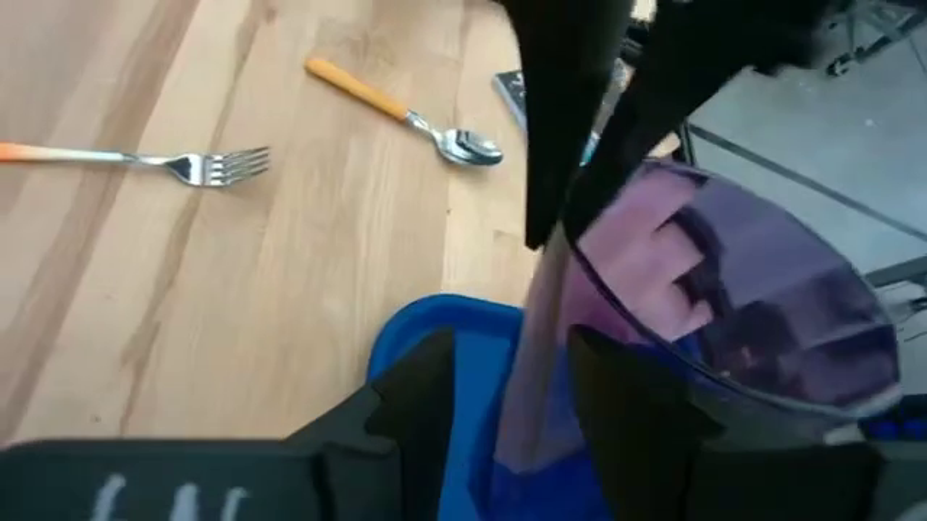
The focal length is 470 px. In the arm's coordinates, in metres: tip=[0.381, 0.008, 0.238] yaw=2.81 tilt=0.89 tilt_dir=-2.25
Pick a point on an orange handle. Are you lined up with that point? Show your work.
Orange handle: at (320, 67)
Spot straight below the gripper: (338, 437)
Gap right in the image ≈ -0.057 m
Gap up in the image ≈ 0.303 m
Image right, in the arm's axes = (cos(yaw), sin(yaw)) = (cos(2.81), sin(2.81)) = (-0.946, 0.326)
Image up, in the arm's axes = (-sin(yaw), cos(yaw)) = (-0.326, -0.946)
Move = gap right · image right + gap up · image up = -0.057 · (-0.946, 0.326) + 0.303 · (-0.326, -0.946) = (-0.045, -0.305) m
Target = tip + move = (0.381, 0.008) + (-0.045, -0.305) = (0.336, -0.297) m
Length of the move = √((-0.045)² + (-0.305)²) = 0.308 m
Lined up (within 0.02 m)? 0.308 ≥ 0.02, so no
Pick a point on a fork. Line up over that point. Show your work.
Fork: at (217, 171)
Spot straight below the gripper: (338, 437)
Gap right in the image ≈ -0.112 m
Gap up in the image ≈ 0.177 m
Image right, in the arm's axes = (cos(yaw), sin(yaw)) = (cos(2.81), sin(2.81)) = (-0.946, 0.326)
Image up, in the arm's axes = (-sin(yaw), cos(yaw)) = (-0.326, -0.946)
Move = gap right · image right + gap up · image up = -0.112 · (-0.946, 0.326) + 0.177 · (-0.326, -0.946) = (0.048, -0.204) m
Target = tip + move = (0.381, 0.008) + (0.048, -0.204) = (0.429, -0.196) m
Length of the move = √(0.048² + (-0.204)²) = 0.210 m
Lined up before the move (within 0.02 m)? 0.210 ≥ 0.02, so no
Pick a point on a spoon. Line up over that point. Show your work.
Spoon: at (465, 146)
Spot straight below the gripper: (338, 437)
Gap right in the image ≈ 0.082 m
Gap up in the image ≈ 0.258 m
Image right, in the arm's axes = (cos(yaw), sin(yaw)) = (cos(2.81), sin(2.81)) = (-0.946, 0.326)
Image up, in the arm's axes = (-sin(yaw), cos(yaw)) = (-0.326, -0.946)
Move = gap right · image right + gap up · image up = 0.082 · (-0.946, 0.326) + 0.258 · (-0.326, -0.946) = (-0.162, -0.217) m
Target = tip + move = (0.381, 0.008) + (-0.162, -0.217) = (0.219, -0.209) m
Length of the move = √((-0.162)² + (-0.217)²) = 0.271 m
Lined up before the move (within 0.02 m)? 0.271 ≥ 0.02, so no
